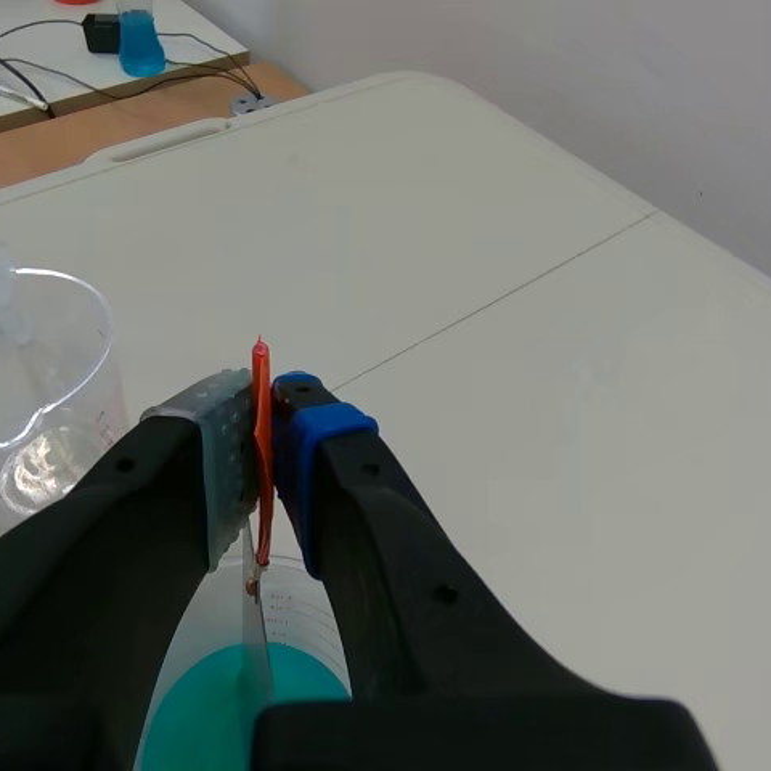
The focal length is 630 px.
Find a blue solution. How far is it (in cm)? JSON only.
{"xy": [142, 55], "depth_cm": 93.9}
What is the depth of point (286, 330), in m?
0.38
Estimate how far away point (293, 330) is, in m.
0.38
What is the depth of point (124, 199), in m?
0.44
